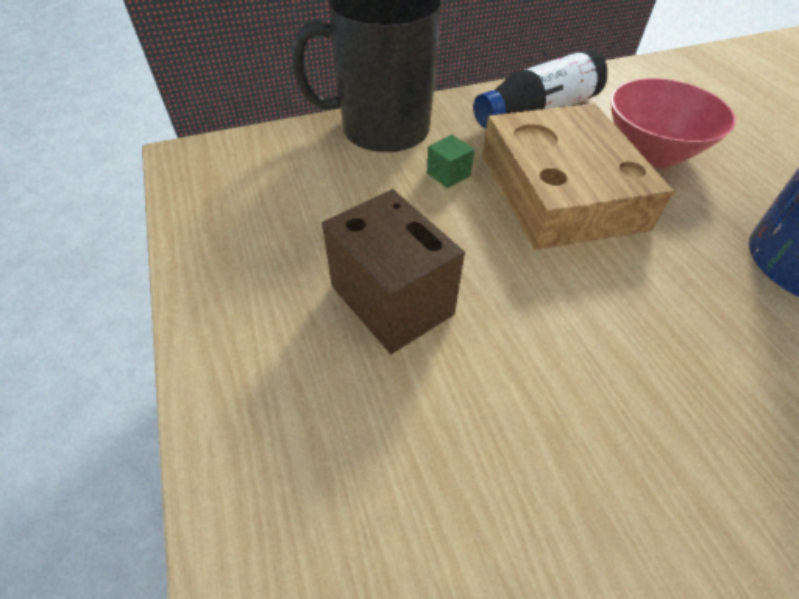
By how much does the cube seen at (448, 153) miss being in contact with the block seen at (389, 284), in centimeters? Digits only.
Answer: 8.7
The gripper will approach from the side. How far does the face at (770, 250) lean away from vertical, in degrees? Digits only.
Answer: 3
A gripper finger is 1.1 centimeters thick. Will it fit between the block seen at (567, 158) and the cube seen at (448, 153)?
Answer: Yes.
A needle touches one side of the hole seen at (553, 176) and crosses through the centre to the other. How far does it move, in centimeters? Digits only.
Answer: 2.0
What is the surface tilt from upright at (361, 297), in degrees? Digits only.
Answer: 0
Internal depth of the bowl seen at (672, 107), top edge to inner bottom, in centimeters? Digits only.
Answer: 3.5
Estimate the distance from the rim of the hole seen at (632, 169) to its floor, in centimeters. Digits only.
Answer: 0.5
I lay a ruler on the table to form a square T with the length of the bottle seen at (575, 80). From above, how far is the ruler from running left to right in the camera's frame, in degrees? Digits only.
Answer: 57
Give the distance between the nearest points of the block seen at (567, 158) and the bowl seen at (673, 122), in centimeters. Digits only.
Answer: 0.7
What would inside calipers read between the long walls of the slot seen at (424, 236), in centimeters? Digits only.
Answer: 1.0
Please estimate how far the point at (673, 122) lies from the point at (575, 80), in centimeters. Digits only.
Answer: 9.8
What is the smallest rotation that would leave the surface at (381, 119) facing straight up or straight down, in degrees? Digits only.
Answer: 88
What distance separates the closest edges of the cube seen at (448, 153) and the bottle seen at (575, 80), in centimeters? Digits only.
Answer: 4.9
